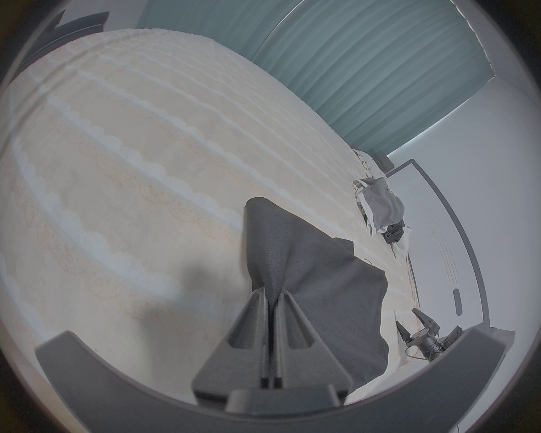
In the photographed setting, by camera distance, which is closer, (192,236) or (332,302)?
(192,236)

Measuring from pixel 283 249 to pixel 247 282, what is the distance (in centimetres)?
4.2

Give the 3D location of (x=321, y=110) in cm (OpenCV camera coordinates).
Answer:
(50.8, -102.2, 118.4)

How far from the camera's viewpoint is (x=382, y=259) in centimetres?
37.0

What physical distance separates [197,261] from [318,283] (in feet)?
0.409

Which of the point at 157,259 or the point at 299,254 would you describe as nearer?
the point at 157,259

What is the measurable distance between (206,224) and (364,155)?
4.523 feet

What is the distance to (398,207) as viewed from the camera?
0.391 meters

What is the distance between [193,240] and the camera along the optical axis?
10.6 cm

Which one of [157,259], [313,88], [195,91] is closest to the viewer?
[157,259]

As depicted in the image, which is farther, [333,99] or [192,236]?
[333,99]

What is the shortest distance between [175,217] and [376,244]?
0.494 m

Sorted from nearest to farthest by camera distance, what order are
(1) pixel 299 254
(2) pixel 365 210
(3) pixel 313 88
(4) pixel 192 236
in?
(4) pixel 192 236
(1) pixel 299 254
(2) pixel 365 210
(3) pixel 313 88

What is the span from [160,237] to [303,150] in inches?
13.02

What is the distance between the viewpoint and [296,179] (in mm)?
241

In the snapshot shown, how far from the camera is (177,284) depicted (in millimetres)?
85

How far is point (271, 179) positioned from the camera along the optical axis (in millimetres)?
199

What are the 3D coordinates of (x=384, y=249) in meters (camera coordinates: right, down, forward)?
(0.415, 0.118, 0.438)

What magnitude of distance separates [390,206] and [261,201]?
45.3cm

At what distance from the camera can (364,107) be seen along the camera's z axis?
1.046m

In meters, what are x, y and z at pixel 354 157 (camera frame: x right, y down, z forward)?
(0.608, -0.425, 0.917)

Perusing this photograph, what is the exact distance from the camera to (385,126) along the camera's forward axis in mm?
1108

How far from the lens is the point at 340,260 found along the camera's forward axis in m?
0.181
